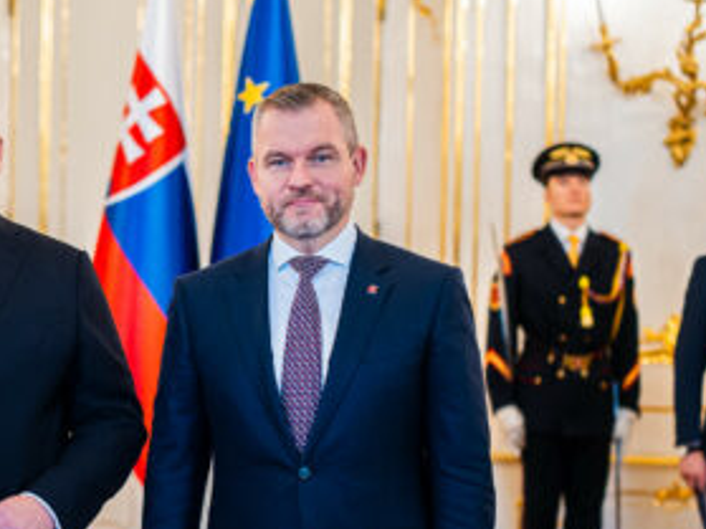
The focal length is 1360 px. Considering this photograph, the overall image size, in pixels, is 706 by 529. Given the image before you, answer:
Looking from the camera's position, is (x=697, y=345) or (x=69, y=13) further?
(x=69, y=13)

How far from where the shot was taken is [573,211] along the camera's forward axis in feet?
18.0

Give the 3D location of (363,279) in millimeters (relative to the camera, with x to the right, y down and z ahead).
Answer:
(13, 23, 2002)

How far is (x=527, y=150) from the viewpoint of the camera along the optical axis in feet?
20.2

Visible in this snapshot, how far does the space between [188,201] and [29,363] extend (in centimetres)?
220

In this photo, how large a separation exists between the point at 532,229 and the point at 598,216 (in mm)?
337

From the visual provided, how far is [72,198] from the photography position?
20.3ft

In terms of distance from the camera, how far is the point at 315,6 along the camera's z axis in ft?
20.9

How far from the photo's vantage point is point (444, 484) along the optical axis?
6.42ft

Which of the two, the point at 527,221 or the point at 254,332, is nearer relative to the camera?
the point at 254,332

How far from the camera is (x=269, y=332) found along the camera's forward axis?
6.52ft

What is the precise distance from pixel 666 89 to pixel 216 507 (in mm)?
4600

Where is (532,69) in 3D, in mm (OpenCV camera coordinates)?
(771, -847, 6182)

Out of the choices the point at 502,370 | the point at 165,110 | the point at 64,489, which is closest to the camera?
the point at 64,489

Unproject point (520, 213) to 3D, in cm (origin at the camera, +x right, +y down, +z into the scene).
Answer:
(72, -22, 613)

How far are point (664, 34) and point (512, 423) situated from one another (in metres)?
1.97

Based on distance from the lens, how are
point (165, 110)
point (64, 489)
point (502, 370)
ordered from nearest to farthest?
1. point (64, 489)
2. point (165, 110)
3. point (502, 370)

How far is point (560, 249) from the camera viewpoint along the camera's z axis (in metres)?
5.46

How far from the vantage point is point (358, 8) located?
638 cm

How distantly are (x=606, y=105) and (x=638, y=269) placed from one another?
2.40 ft

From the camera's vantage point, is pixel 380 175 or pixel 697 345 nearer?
pixel 697 345

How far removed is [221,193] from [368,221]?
2.21 m

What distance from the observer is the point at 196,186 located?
6.27 m
